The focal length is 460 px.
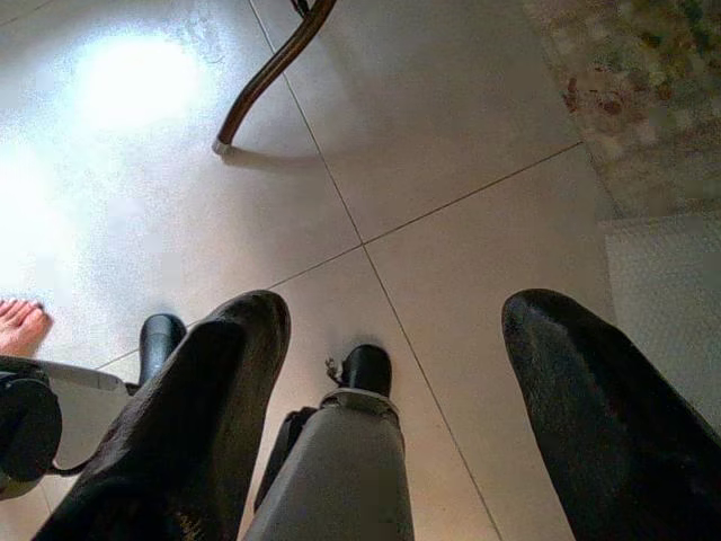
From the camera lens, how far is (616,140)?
2.076ft

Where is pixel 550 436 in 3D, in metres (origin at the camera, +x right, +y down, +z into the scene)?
(0.034, 0.030, 0.081)

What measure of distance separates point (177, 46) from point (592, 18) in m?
0.604

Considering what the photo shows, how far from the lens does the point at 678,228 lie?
616 mm

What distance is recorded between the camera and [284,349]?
10.5cm

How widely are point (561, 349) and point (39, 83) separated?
855mm

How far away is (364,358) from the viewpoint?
0.618 meters

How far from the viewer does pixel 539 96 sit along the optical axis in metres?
0.643

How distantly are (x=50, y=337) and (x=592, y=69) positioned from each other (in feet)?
2.889

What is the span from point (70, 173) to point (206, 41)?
0.284 meters

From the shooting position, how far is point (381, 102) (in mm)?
648

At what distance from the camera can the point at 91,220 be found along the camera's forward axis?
0.675 m

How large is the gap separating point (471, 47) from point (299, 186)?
1.042ft

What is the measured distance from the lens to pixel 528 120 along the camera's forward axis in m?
0.641

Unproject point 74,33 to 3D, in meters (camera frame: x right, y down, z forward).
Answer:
(-0.430, -0.355, 0.685)

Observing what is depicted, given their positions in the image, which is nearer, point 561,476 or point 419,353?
point 561,476

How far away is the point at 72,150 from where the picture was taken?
68.0 centimetres

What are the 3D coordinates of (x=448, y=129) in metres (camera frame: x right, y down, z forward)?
(0.127, -0.197, 0.644)

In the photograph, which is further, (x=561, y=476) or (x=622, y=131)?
(x=622, y=131)

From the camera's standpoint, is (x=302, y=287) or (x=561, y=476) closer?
(x=561, y=476)

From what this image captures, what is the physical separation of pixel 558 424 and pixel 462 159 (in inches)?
23.68
